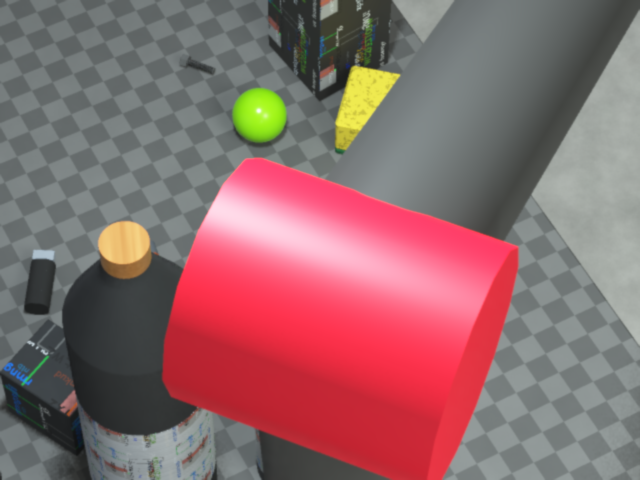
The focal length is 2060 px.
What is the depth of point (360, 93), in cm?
160.6
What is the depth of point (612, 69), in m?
2.537
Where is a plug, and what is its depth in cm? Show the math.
Location: (40, 282)
Opposite edges: (35, 314), (45, 250)
Span in pixels = √((45 − 35)² + (314 − 250)²) = 65 px
Actual span ≈ 5.1 cm
Depth = focal length × actual span / span in pixels = 2060 × 5.1 / 65 = 161.6 cm
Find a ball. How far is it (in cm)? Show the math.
Location: (259, 115)
Opposite edges: (240, 96), (278, 134)
Span in pixels = √((278 − 240)² + (134 − 96)²) = 54 px
Actual span ≈ 4.2 cm
Depth = focal length × actual span / span in pixels = 2060 × 4.2 / 54 = 160.2 cm
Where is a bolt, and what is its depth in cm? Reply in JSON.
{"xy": [195, 64], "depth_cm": 166.3}
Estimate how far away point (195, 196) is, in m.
1.599
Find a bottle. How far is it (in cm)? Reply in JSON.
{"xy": [130, 366], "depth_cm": 124.0}
